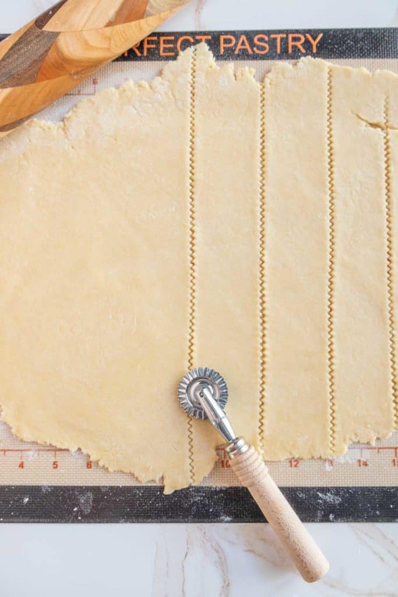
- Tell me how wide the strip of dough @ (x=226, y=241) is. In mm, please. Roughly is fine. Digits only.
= 45
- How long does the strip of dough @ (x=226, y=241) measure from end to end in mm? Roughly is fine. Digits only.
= 327
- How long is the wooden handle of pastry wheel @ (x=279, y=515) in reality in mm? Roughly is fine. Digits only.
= 105
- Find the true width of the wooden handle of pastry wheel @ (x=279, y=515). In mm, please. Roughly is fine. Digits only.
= 19
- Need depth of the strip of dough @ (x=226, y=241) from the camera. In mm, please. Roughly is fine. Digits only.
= 644
